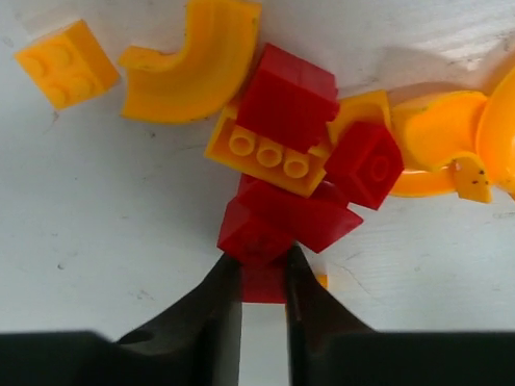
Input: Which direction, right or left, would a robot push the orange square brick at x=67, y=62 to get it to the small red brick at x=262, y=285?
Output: right
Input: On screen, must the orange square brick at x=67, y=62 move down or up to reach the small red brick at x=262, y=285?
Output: down
